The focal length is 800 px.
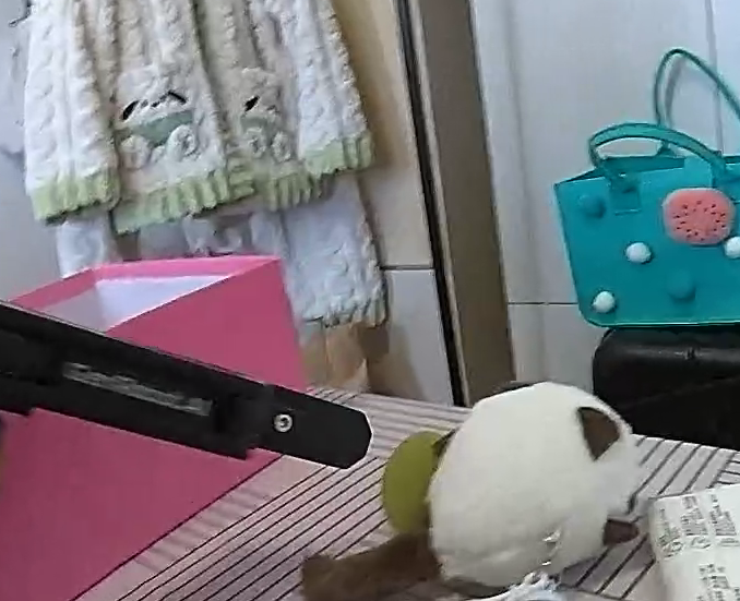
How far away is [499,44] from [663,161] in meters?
0.339

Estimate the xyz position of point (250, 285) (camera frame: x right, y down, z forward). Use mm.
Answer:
(-66, -10, 448)

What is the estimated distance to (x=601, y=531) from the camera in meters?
0.286

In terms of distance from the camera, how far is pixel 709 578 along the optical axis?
247 mm

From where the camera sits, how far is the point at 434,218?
1.068m

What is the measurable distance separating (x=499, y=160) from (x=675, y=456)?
89.7 centimetres

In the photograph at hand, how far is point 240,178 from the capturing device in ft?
4.164

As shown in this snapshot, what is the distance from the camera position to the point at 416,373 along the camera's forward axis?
5.143 feet

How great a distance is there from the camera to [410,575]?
0.300 metres

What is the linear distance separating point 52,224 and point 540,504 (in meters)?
1.018

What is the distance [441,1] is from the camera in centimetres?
141.1

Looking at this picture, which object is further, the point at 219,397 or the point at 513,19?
the point at 513,19

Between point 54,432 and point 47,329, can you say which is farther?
point 54,432

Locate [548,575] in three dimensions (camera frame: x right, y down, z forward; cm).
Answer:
(6.4, 9.9, 27.7)

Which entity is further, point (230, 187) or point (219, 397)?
point (230, 187)

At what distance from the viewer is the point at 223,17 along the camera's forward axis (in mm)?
1260

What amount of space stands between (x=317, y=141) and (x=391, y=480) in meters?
1.048

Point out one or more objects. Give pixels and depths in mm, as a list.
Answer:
- cat (525,487): 281 mm
- pink box (87,487): 363 mm
- black suitcase (737,388): 883 mm
- teal bag (690,247): 922 mm
